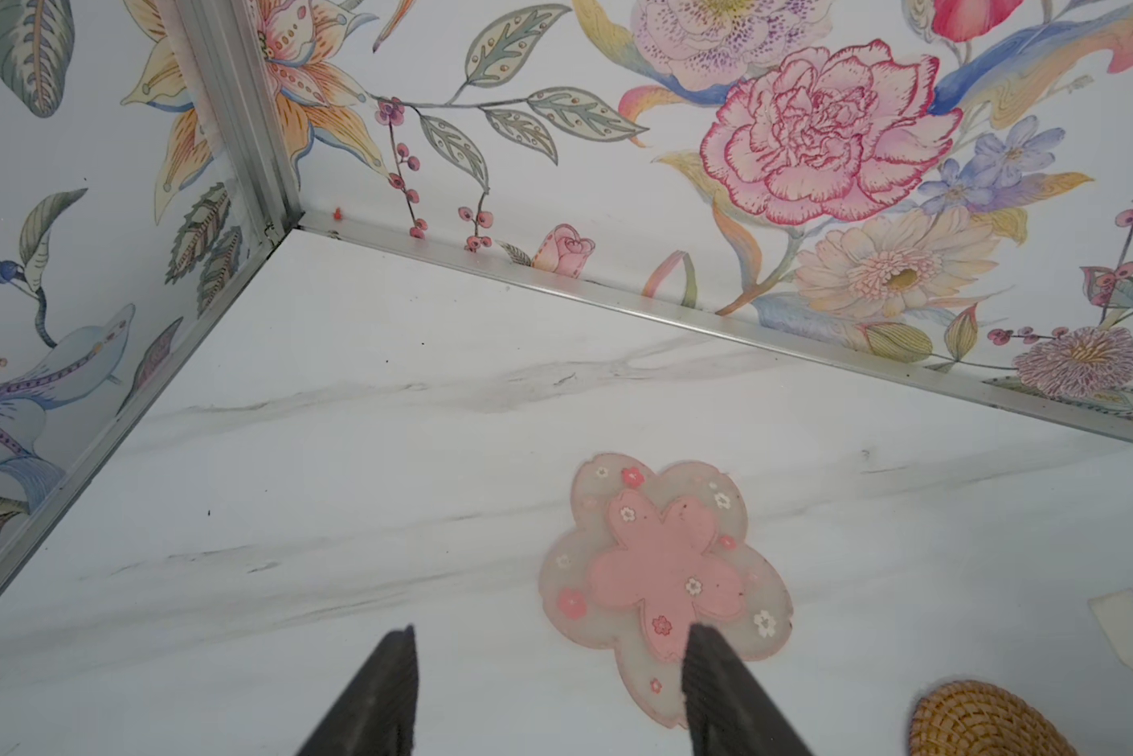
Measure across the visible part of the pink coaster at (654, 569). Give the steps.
True size ≈ 14.1 cm
Edge pixels: (577, 642), (743, 505)
Size in the image = √((743 − 577)² + (642 − 505)²) = 215 px
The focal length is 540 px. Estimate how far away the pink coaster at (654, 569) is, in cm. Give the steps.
Depth = focal length × true size ÷ size in the image = 540 × 14.1 ÷ 215 = 35.4 cm
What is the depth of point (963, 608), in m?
0.346
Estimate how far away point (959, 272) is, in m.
0.427
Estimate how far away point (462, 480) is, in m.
0.358
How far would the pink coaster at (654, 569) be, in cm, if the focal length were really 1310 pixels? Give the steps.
Depth = focal length × true size ÷ size in the image = 1310 × 14.1 ÷ 215 = 85.9 cm
